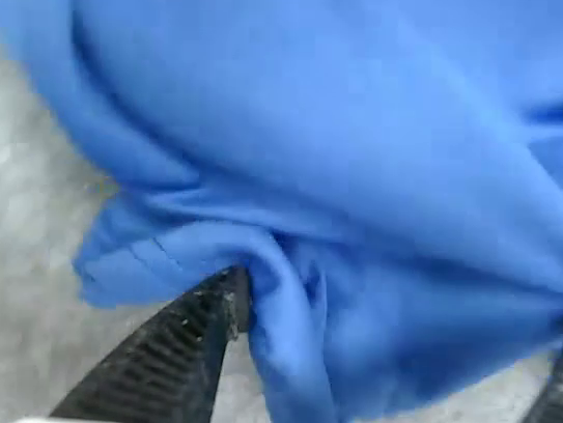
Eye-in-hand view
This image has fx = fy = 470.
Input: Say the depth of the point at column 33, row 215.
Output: 14.0 cm
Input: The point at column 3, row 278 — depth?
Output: 14.6 cm
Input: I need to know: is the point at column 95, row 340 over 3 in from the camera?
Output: yes
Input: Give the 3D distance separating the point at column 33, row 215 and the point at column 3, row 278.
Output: 2.4 cm
